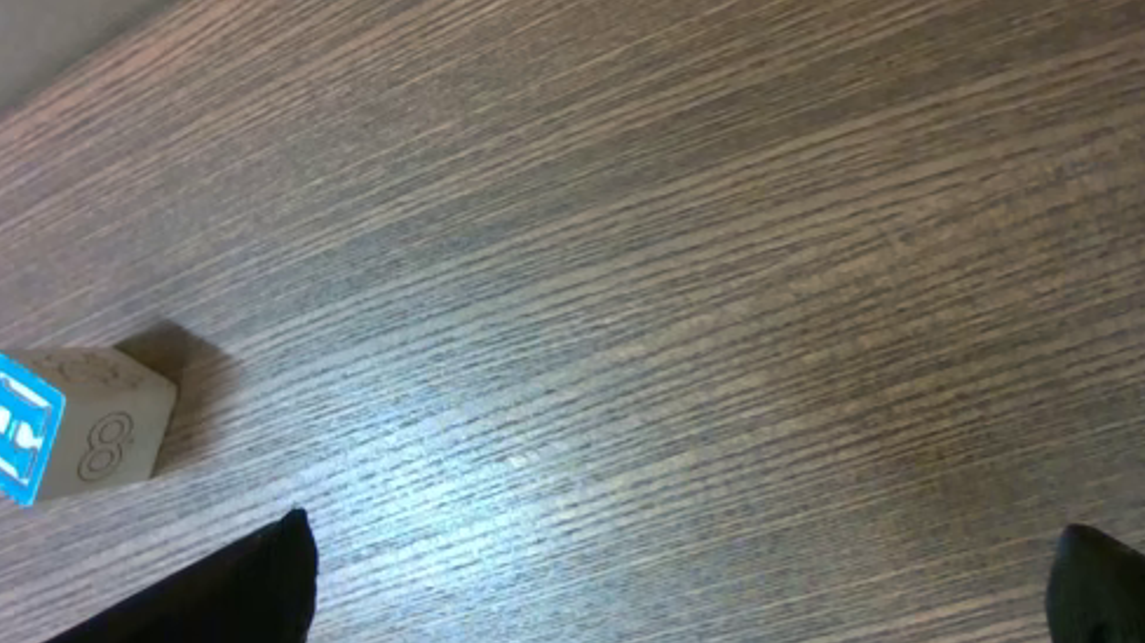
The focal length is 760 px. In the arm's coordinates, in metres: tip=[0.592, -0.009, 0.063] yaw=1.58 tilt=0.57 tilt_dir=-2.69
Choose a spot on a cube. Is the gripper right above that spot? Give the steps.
Cube: at (66, 423)
Spot straight below the gripper: (768, 472)
Gap right in the image ≈ -0.165 m
Gap up in the image ≈ 0.007 m
Image right, in the arm's axes = (cos(yaw), sin(yaw)) = (cos(1.58), sin(1.58)) = (-0.009, 1.000)
Image up, in the arm's axes = (-sin(yaw), cos(yaw)) = (-1.000, -0.009)
Move = gap right × image right + gap up × image up = -0.165 × (-0.009, 1.000) + 0.007 × (-1.000, -0.009) = (-0.006, -0.165) m
Target = tip + move = (0.592, -0.009) + (-0.006, -0.165) = (0.586, -0.174) m
Length of the move = √((-0.006)² + (-0.165)²) = 0.165 m
Lined up (within 0.02 m)? 0.165 ≥ 0.02, so no
